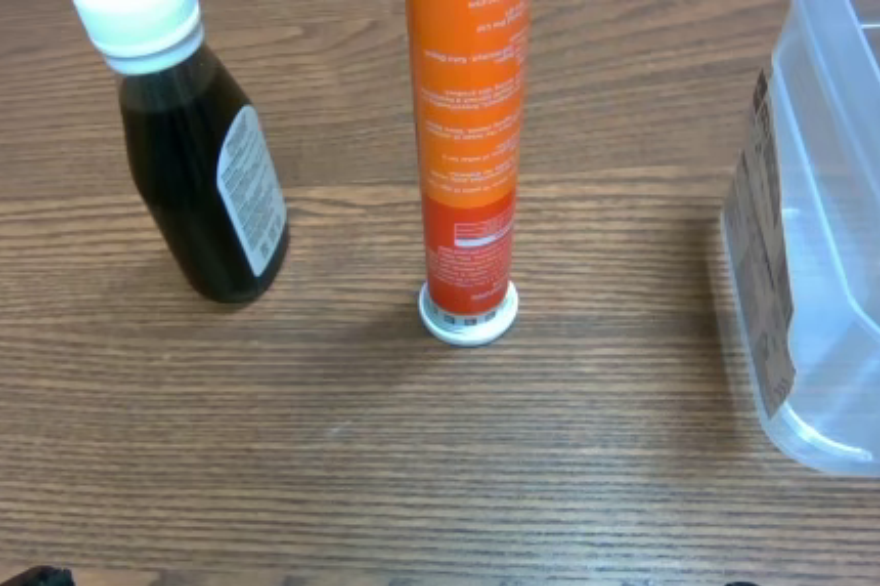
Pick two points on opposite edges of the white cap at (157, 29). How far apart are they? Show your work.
True size ≈ 2.7 cm
Endpoints: (86, 29), (197, 29)
Size in pixels = 197 - 86 = 111 px
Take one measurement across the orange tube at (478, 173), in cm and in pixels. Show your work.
True size ≈ 2.5 cm
Endpoints: (420, 173), (516, 173)
Size in pixels = 516 - 420 = 96 px
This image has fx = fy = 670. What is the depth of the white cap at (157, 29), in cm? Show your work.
Distance = focal length × true size / size in pixels = 670 × 2.7 / 111 = 16.3 cm
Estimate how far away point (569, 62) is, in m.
0.307
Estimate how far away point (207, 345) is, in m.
0.241
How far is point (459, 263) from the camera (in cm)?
19.9
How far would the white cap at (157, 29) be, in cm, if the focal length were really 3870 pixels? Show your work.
Distance = focal length × true size / size in pixels = 3870 × 2.7 / 111 = 94.1 cm
